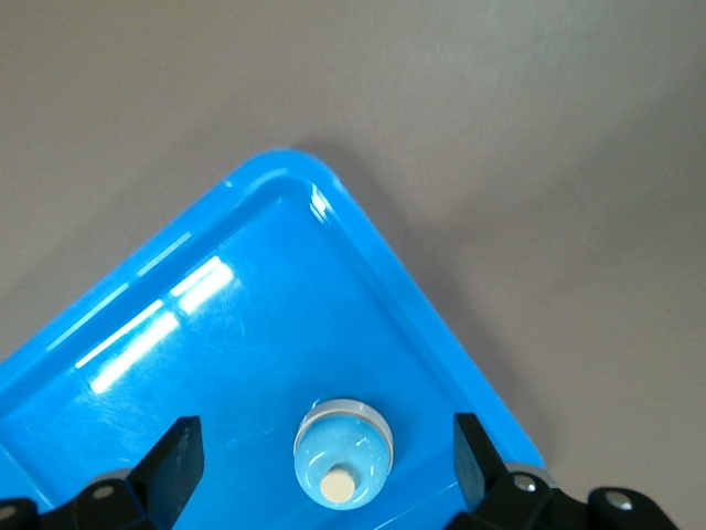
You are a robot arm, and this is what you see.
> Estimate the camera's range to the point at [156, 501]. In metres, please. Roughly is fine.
Roughly 0.11 m from the viewpoint.
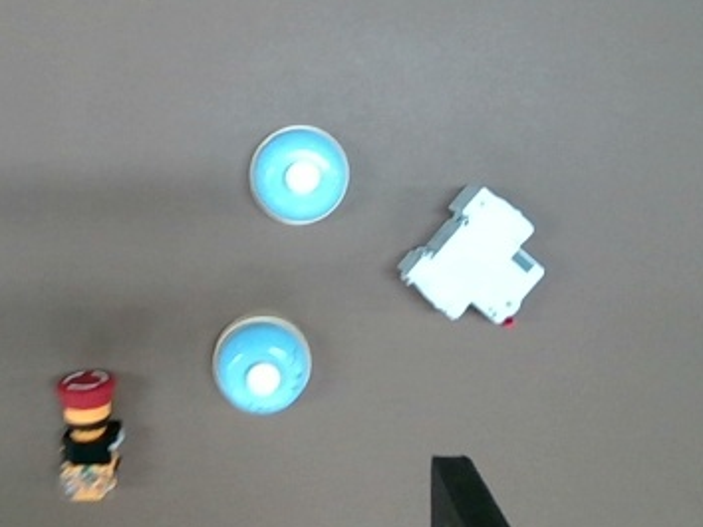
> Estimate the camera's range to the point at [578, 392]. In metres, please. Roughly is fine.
Roughly 0.55 m from the viewpoint.
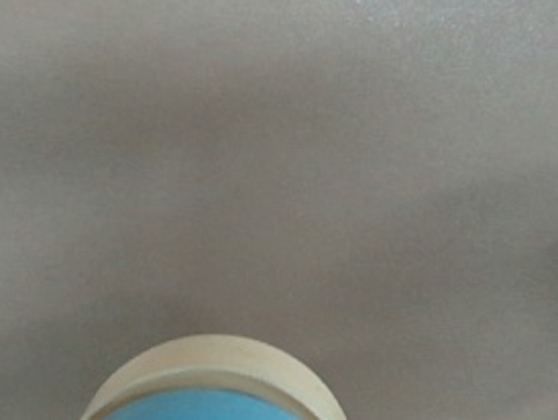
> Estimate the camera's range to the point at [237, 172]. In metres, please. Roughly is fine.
Roughly 0.22 m from the viewpoint.
